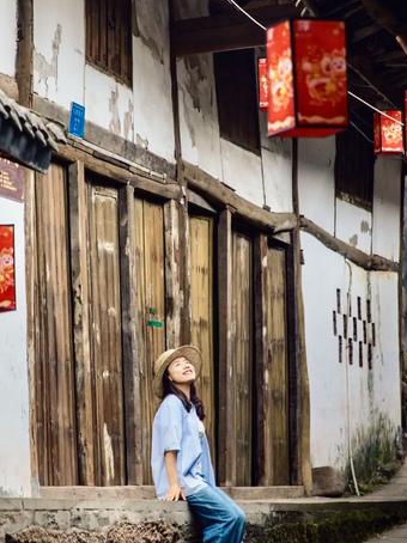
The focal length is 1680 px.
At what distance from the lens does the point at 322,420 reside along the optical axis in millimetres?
19380

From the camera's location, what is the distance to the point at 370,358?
21.5 metres

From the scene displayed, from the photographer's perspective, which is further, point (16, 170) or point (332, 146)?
point (332, 146)

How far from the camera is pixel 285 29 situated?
8826mm

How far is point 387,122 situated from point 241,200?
2010 millimetres

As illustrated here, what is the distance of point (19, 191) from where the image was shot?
12.2 meters

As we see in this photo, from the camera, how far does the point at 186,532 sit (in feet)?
37.4

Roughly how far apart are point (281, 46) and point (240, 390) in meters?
8.54

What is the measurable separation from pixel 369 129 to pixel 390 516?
6.49m

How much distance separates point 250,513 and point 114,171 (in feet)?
10.1

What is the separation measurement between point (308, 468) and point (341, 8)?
33.0 feet

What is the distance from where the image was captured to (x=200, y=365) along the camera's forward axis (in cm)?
1621

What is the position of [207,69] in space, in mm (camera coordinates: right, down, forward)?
(43, -2010, 16708)

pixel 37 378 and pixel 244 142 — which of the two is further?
pixel 244 142

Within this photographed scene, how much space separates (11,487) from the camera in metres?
11.9

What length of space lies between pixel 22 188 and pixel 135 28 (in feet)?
10.3

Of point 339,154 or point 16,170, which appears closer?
point 16,170

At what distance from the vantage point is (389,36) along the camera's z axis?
33.0 feet

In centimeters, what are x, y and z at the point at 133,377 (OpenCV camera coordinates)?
(-59, 89, 1418)

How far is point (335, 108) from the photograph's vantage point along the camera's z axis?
351 inches

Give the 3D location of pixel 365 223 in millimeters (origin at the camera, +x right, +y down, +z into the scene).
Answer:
(2077, -623, 21642)

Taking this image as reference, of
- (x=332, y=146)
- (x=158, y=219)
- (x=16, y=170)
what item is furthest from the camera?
(x=332, y=146)

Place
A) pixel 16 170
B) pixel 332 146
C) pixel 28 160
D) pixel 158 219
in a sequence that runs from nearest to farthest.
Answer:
pixel 28 160, pixel 16 170, pixel 158 219, pixel 332 146
